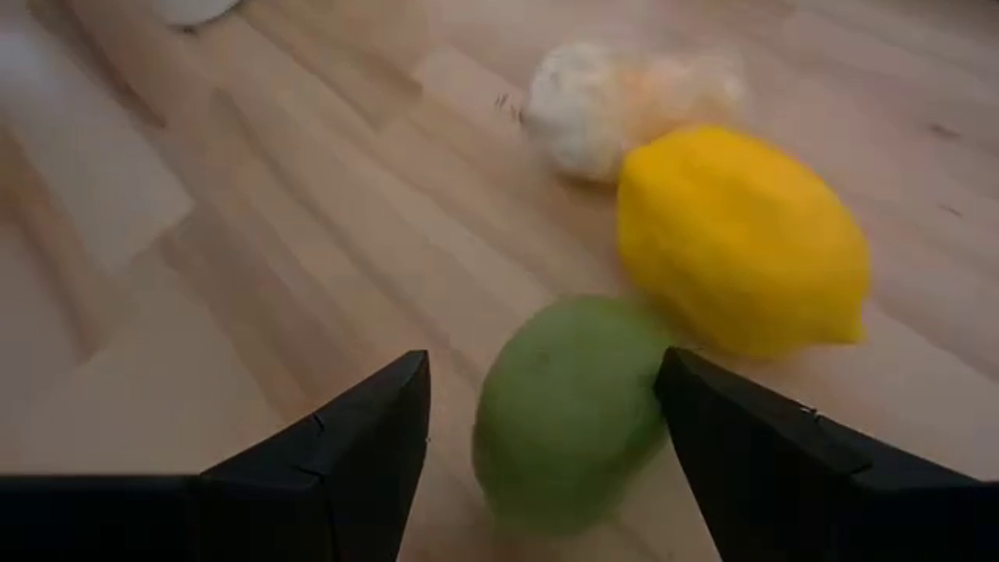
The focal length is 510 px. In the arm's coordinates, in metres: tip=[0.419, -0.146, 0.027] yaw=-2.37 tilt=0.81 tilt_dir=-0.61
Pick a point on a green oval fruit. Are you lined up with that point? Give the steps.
Green oval fruit: at (570, 408)
Going straight down, the gripper lands at: (556, 374)
Offset right in the image ≈ 0.003 m
Offset up in the image ≈ -0.007 m
Image right, in the arm's axes = (cos(yaw), sin(yaw)) = (cos(-2.37), sin(-2.37)) = (-0.717, -0.697)
Image up, in the arm's axes = (-sin(yaw), cos(yaw)) = (0.697, -0.717)
Move = offset right · image right + offset up · image up = 0.003 · (-0.717, -0.697) + (-0.007) · (0.697, -0.717) = (-0.007, 0.003) m
Target = tip + move = (0.419, -0.146) + (-0.007, 0.003) = (0.412, -0.143) m
Distance to move = √((-0.007)² + 0.003²) = 0.008 m
Lined up (within 0.02 m)? 0.008 < 0.02, so yes
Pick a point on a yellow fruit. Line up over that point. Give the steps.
Yellow fruit: at (742, 234)
Going straight down, the gripper lands at: (556, 374)
Offset right in the image ≈ 0.042 m
Offset up in the image ≈ 0.027 m
Image right, in the arm's axes = (cos(yaw), sin(yaw)) = (cos(-2.37), sin(-2.37)) = (-0.717, -0.697)
Image up, in the arm's axes = (-sin(yaw), cos(yaw)) = (0.697, -0.717)
Move = offset right · image right + offset up · image up = 0.042 · (-0.717, -0.697) + 0.027 · (0.697, -0.717) = (-0.011, -0.049) m
Target = tip + move = (0.419, -0.146) + (-0.011, -0.049) = (0.408, -0.195) m
Distance to move = √((-0.011)² + (-0.049)²) = 0.050 m
Lined up before the move (within 0.02 m)? 0.050 ≥ 0.02, so no
